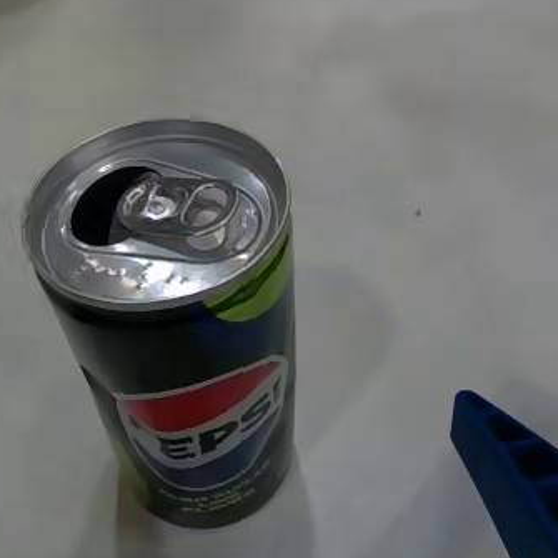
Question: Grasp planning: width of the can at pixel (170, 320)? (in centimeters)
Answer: 4.7 cm

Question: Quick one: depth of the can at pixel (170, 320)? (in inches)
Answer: 4.5 in

